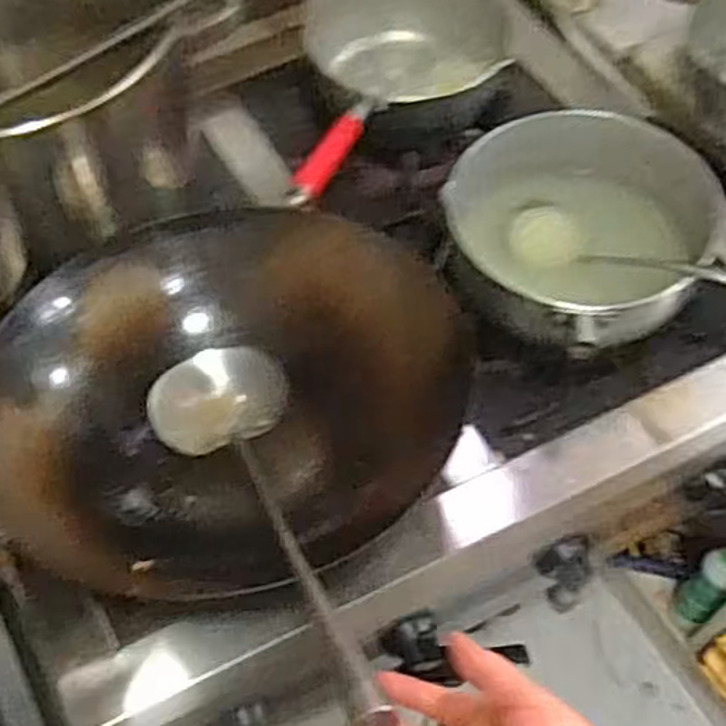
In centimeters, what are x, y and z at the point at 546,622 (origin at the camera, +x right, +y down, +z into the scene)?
(27.9, 40.3, 135.1)

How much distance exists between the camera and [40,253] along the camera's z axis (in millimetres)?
782

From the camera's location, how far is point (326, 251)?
2.263 ft

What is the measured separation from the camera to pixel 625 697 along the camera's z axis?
1.318 m

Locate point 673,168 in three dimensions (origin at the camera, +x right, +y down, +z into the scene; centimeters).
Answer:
(25.5, -15.2, 81.8)

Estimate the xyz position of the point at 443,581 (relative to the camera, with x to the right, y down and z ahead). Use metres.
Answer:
(0.086, 0.240, 0.952)

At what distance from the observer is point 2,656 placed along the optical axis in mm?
1015

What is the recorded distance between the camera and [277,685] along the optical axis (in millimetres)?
685

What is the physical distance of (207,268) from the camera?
0.677 meters

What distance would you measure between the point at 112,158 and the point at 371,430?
0.309 metres

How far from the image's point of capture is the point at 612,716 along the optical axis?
131.1cm

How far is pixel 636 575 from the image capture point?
1342 mm

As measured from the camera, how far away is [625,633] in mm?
1340
